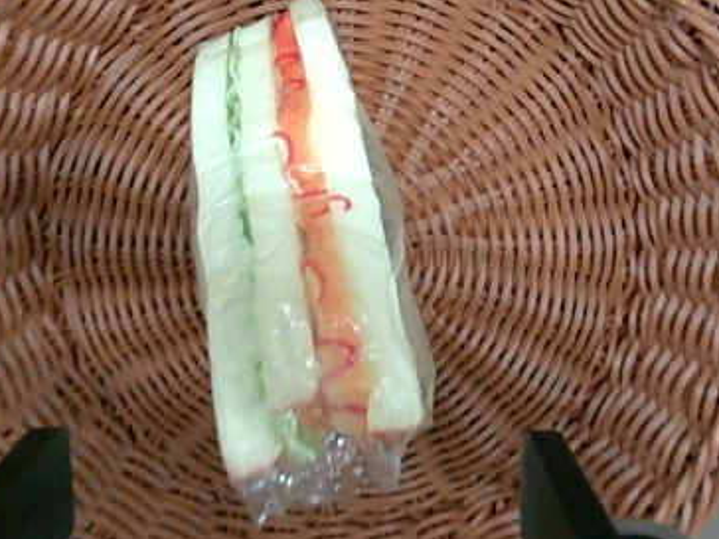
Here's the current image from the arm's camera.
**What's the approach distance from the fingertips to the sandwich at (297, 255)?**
3.4 cm

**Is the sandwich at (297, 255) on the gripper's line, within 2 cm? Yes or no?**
no

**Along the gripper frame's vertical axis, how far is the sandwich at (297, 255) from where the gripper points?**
3.3 cm up

